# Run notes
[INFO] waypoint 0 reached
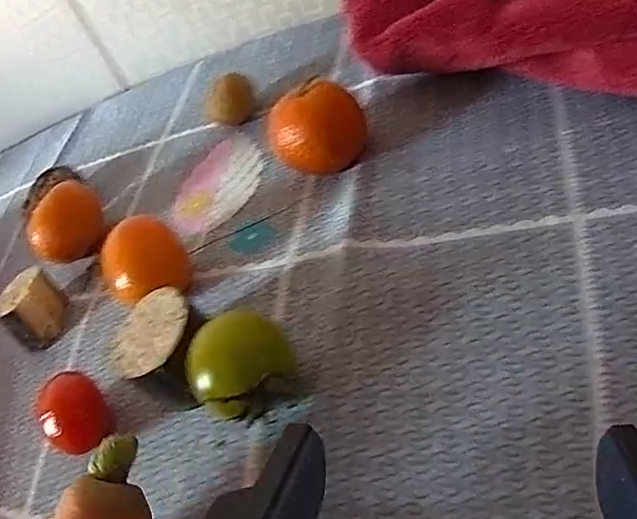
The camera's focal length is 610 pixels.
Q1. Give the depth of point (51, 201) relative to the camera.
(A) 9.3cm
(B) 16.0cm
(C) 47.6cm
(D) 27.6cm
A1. (D) 27.6cm

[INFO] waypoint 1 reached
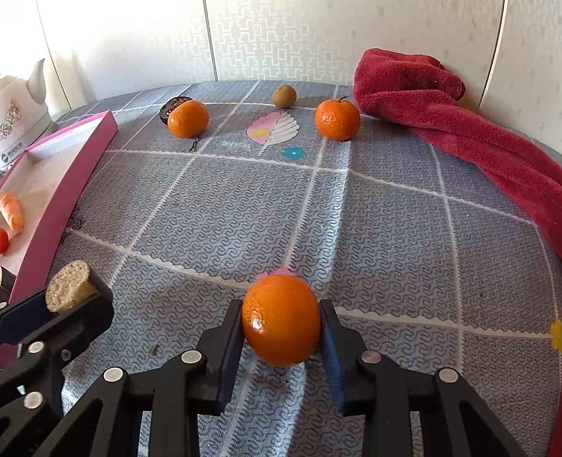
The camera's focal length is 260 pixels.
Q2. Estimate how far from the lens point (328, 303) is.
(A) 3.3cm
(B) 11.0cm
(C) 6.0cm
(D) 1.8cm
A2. (B) 11.0cm

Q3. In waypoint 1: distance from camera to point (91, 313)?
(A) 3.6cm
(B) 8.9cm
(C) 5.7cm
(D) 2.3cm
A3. (B) 8.9cm

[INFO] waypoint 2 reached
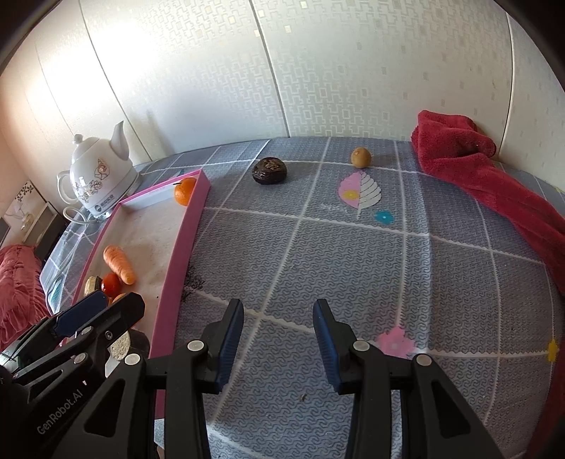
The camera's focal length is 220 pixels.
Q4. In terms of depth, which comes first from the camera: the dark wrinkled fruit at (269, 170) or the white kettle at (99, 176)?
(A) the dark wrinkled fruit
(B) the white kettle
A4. (A) the dark wrinkled fruit

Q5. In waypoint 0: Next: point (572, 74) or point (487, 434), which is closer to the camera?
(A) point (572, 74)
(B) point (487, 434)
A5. (B) point (487, 434)

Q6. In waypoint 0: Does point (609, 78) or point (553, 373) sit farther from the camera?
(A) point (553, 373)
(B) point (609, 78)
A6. (B) point (609, 78)

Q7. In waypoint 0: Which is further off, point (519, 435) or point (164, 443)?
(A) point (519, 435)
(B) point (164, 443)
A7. (B) point (164, 443)

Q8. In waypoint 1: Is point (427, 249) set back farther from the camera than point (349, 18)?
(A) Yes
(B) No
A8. (B) No

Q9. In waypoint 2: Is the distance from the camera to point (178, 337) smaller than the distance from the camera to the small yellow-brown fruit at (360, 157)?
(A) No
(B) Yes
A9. (B) Yes

